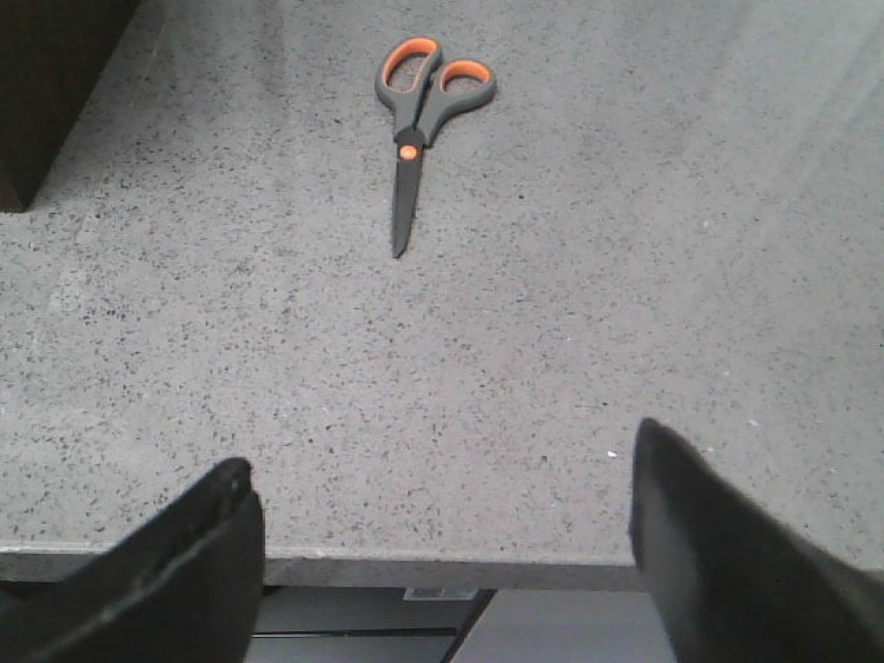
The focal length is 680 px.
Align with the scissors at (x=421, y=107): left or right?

left

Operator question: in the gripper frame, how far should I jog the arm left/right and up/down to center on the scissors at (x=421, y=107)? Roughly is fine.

left by 2 cm, up by 4 cm

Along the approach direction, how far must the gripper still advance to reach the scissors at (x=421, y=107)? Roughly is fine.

approx. 37 cm

